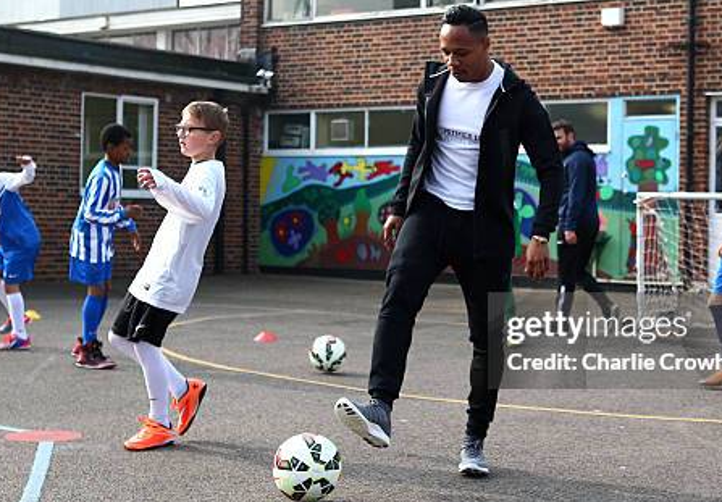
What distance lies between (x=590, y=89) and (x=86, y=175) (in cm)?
817

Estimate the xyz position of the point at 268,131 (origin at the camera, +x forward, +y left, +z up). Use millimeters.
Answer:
(23506, 1668, 2167)

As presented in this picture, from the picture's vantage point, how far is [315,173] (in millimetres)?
22714

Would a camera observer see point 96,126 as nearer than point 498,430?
No

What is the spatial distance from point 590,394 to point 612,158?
35.6ft

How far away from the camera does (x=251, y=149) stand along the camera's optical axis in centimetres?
2340

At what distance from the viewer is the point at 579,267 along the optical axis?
38.9 ft

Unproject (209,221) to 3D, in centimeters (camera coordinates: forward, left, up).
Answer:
(675, 79, 15)

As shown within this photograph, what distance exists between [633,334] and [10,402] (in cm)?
561

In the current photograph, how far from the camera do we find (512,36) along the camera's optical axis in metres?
20.4

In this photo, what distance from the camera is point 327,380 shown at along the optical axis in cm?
965

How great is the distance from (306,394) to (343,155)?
1371 cm

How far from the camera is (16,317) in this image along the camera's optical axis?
1119 cm

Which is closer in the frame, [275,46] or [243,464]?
[243,464]

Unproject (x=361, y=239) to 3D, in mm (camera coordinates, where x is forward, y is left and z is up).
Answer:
(22119, -1, 193)

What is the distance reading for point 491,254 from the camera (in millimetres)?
6123

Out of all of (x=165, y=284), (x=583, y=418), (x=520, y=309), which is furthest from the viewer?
(x=520, y=309)

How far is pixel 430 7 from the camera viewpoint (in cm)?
2132

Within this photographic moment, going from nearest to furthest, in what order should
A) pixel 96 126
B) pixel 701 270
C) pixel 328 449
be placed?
pixel 328 449
pixel 701 270
pixel 96 126

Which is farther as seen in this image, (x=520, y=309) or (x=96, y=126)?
(x=96, y=126)

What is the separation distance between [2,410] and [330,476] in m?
3.22

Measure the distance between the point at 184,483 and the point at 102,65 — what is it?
15.5 meters

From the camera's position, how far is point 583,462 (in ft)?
21.6
